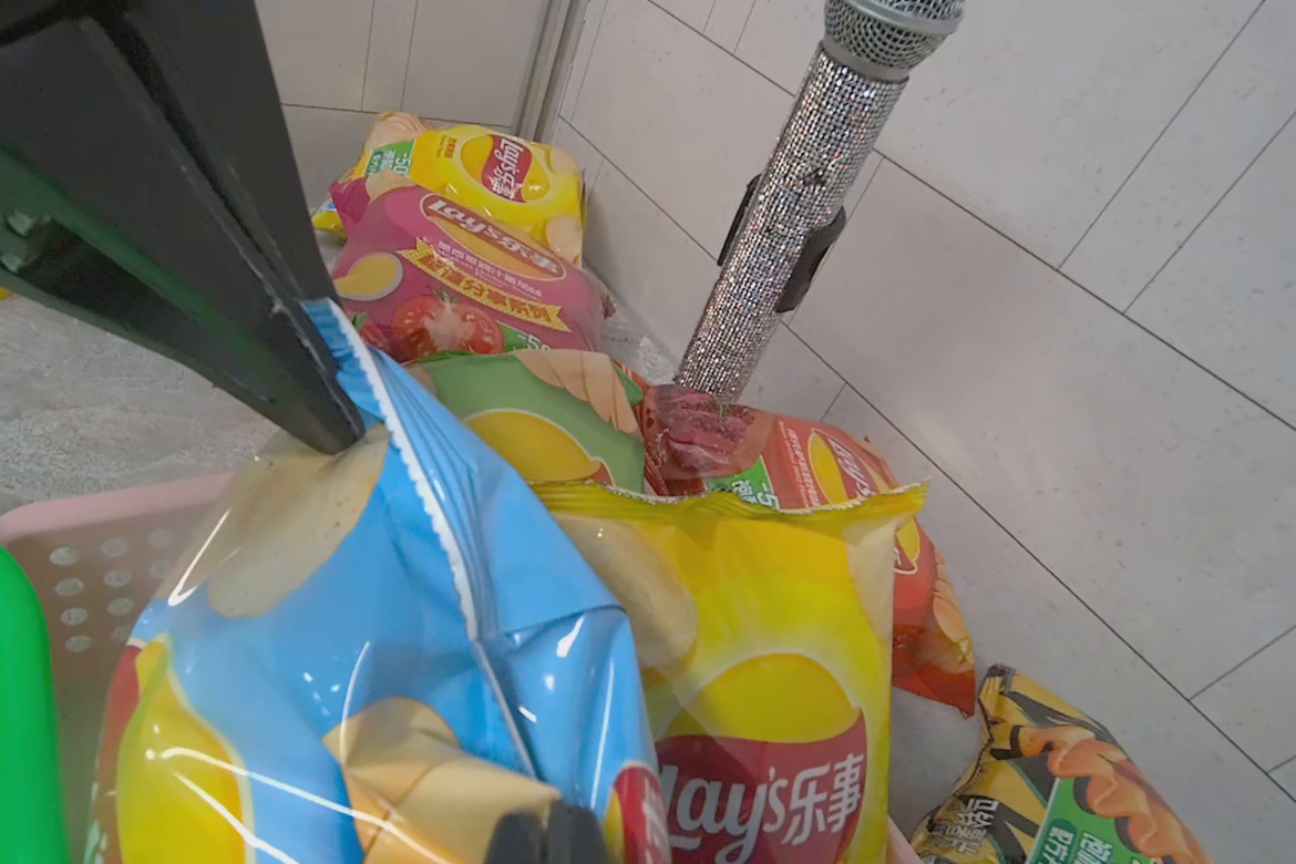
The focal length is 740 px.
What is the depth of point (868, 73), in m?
0.286
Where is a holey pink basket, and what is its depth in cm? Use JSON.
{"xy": [98, 547], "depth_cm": 26.6}
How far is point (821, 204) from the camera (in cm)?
32.7
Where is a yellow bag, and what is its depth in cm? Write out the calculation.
Pixel: (511, 177)
Edges: (350, 170), (584, 201)
Apparent size = sqrt((584 - 350)**2 + (201 - 170)**2) = 236 px
Actual size ~ 18.2 cm
Depth = focal length * actual size / apparent size = 740 * 18.2 / 236 = 57.1 cm
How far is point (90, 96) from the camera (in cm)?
11.3
